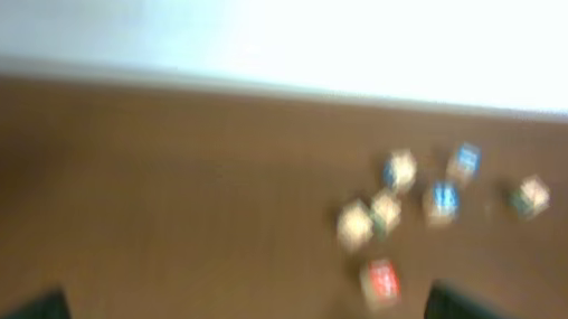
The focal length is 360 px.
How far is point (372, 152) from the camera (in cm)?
55.2
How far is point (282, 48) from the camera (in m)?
0.56
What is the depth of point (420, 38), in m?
0.53
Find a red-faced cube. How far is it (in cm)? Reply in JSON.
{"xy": [379, 280], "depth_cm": 41.6}
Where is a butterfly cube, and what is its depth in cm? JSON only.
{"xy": [399, 169], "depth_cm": 50.4}
